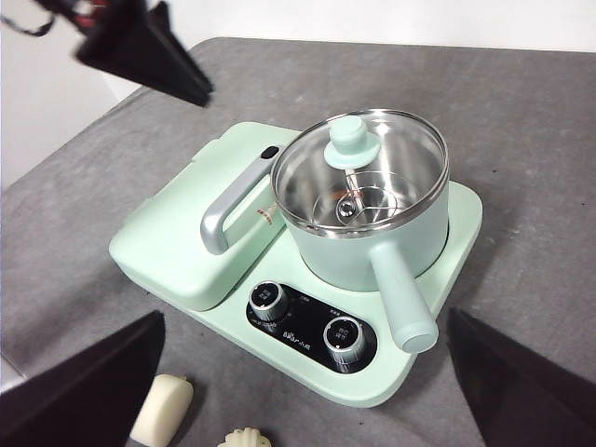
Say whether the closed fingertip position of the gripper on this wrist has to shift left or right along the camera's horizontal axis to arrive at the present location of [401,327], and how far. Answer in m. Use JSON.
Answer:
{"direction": "right", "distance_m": 0.064}

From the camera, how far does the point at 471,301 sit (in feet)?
1.348

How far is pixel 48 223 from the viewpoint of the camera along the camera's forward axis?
685 mm

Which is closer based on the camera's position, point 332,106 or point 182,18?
point 332,106

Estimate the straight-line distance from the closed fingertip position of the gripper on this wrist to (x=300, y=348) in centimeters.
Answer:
25.3

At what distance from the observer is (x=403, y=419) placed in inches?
14.05

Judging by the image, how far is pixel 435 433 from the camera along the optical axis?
34.4cm

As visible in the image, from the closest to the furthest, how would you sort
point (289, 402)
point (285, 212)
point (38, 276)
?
point (285, 212), point (289, 402), point (38, 276)

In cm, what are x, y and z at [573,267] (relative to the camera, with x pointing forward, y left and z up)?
(40.7, -25.8, -4.4)

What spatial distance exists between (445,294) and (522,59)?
46.6 centimetres

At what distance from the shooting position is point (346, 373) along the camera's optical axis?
338mm

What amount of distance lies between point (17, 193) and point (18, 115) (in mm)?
691

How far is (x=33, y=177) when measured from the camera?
0.804m

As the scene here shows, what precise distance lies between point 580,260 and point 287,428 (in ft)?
1.054

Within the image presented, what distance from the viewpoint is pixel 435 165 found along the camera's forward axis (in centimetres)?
35.7

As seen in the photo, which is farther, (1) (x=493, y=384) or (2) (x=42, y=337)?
(2) (x=42, y=337)

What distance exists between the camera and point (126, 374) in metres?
0.100

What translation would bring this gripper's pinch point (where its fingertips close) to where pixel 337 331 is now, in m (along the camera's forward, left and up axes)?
(0.224, -0.026, -0.061)

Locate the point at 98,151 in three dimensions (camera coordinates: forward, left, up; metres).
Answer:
(0.808, 0.397, 0.136)

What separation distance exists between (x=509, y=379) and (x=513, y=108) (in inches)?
22.81

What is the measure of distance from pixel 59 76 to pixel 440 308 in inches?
57.61

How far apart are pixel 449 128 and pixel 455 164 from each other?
7.4 centimetres

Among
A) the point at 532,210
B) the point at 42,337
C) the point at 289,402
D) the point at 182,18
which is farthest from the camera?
the point at 182,18

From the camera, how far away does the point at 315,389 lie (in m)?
0.349

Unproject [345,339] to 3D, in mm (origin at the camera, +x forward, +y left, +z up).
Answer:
(342, -32, -95)

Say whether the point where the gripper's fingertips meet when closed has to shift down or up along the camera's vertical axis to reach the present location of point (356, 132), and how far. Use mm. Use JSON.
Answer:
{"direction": "up", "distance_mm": 101}
